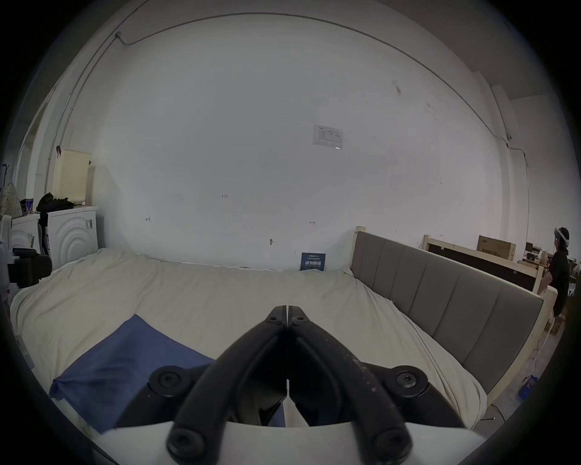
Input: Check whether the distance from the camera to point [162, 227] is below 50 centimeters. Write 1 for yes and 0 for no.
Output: 0
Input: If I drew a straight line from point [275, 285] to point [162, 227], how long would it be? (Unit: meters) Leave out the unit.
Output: 0.942
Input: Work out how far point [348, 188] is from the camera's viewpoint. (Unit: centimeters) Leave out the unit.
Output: 118.6
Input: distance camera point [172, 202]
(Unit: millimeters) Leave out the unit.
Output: 1036
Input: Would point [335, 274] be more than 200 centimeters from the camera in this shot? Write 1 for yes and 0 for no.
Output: 0
